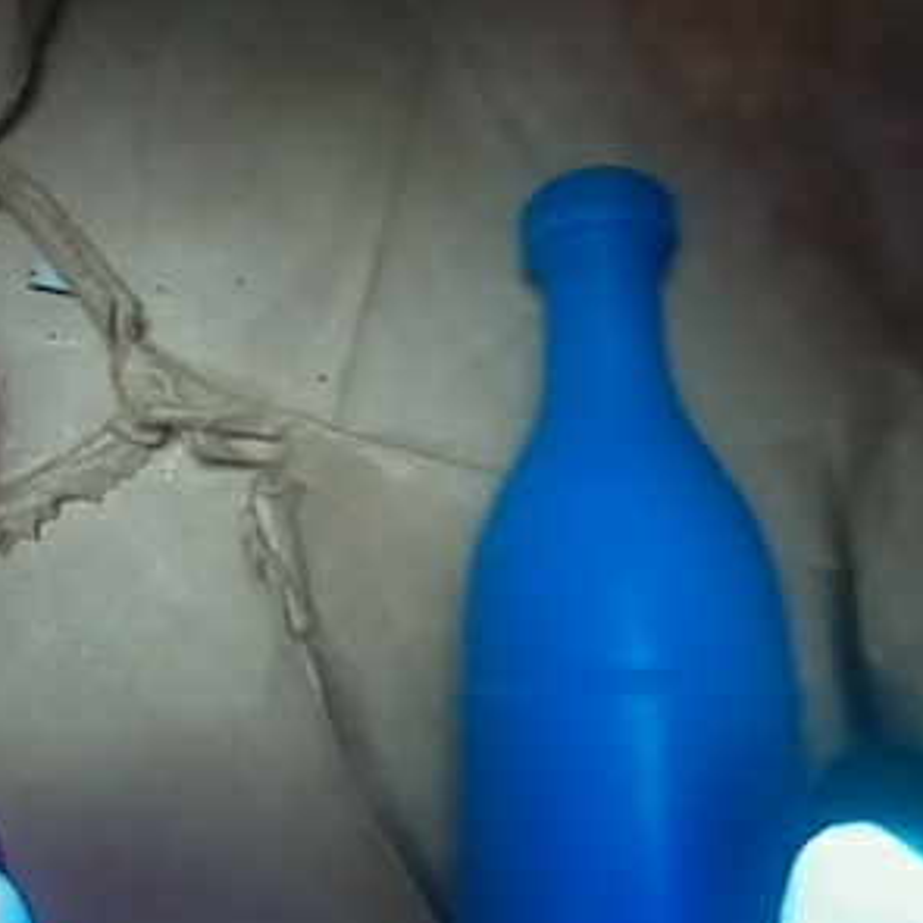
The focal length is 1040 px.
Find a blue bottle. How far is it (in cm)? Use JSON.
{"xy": [630, 696], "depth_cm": 9.3}
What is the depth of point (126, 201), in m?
0.119
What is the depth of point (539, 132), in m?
0.125
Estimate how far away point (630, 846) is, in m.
0.090
